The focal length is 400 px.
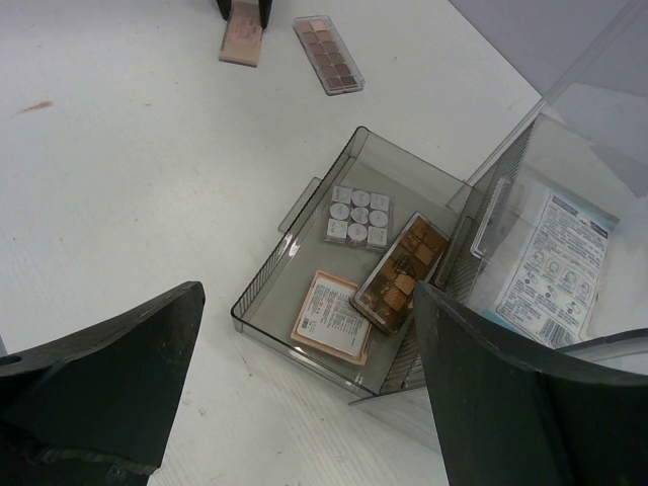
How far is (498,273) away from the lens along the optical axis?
9.78 inches

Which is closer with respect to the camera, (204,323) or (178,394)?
(178,394)

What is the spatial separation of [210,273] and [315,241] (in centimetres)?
10.8

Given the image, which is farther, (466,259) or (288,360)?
(288,360)

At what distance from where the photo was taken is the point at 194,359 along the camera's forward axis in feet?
1.11

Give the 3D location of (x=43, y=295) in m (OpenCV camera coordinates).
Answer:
(-0.242, 0.040, 0.337)

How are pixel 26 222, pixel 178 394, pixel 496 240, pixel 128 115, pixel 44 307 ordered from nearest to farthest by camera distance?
pixel 178 394 → pixel 496 240 → pixel 44 307 → pixel 26 222 → pixel 128 115

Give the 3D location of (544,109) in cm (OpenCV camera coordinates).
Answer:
(17.5, -11.0, 31.2)

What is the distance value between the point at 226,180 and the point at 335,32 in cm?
28.2

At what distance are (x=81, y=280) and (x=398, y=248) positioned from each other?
29.3 centimetres

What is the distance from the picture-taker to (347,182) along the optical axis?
441 mm

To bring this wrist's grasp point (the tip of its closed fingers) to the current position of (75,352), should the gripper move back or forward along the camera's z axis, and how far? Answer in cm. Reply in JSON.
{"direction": "back", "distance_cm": 6.8}

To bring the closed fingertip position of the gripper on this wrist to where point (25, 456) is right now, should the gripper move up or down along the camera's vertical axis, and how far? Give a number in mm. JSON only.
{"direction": "down", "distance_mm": 18}

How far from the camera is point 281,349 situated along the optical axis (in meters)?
0.35

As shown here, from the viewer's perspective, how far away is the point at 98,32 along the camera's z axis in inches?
18.38

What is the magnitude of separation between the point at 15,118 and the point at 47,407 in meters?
0.46

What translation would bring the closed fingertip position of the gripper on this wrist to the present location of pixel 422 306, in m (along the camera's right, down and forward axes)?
(0.041, 0.004, -0.008)

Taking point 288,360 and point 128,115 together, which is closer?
point 288,360

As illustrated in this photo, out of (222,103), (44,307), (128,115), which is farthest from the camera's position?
(222,103)

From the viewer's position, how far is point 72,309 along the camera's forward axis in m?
0.34

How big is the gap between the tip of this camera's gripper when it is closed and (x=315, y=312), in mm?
213

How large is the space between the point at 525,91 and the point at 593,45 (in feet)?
1.09

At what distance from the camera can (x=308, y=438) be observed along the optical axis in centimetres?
33.0

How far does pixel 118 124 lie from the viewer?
42.1 cm

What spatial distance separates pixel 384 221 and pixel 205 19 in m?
0.36

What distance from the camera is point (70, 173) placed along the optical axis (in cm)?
38.7

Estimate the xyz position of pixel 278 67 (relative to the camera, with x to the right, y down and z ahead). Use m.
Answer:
(-0.057, -0.229, 0.498)
